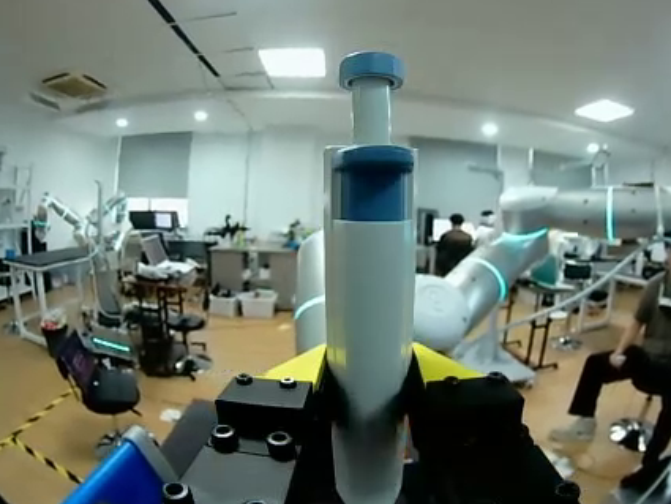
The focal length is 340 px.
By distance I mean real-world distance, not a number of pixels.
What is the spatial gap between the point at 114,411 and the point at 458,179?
5.645 m

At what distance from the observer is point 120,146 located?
5146 millimetres

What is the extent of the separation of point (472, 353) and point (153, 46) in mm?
3796

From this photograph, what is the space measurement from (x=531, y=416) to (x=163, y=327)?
8.830ft

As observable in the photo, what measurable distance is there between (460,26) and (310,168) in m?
3.525

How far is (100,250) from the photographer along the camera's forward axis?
2.319 meters

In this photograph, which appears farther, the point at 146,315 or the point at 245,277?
the point at 245,277

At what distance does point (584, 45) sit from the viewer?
1707 millimetres

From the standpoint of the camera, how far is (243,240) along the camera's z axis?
4.350 metres

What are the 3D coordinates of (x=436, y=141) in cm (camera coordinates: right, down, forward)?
(171.5, -188.1, 533.1)

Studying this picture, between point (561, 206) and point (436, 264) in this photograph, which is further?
point (436, 264)

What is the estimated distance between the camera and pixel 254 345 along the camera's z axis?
116.55 inches

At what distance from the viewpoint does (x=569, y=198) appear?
0.529m

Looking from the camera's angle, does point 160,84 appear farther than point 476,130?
No

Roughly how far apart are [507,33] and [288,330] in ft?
11.098

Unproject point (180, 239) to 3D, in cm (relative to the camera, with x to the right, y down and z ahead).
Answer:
(-250.6, -16.0, 502.4)

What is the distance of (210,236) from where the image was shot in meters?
4.361

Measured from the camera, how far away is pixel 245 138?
16.998 ft

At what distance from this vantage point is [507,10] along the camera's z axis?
1.590m

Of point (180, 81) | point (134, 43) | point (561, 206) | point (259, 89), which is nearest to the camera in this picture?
point (561, 206)

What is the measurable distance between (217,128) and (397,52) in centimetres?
352.3

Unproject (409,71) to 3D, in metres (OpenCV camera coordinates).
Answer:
(0.715, -1.786, 2.935)

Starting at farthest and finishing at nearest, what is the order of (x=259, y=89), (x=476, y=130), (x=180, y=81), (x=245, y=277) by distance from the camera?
(x=476, y=130) > (x=245, y=277) > (x=259, y=89) > (x=180, y=81)
